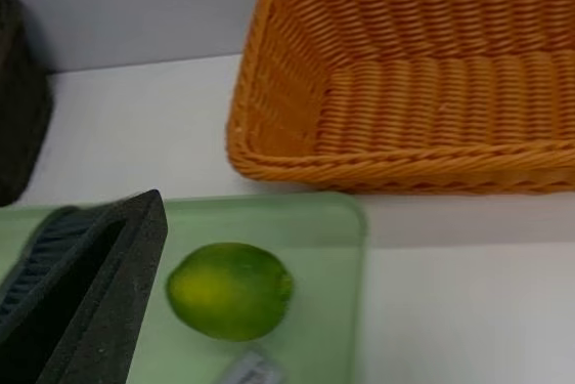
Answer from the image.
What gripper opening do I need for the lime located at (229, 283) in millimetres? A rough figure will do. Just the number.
77
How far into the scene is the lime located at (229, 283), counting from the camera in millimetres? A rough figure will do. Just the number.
418
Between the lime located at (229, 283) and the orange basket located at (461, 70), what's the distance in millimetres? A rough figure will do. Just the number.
260
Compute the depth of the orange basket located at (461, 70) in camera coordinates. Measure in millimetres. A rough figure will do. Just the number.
536
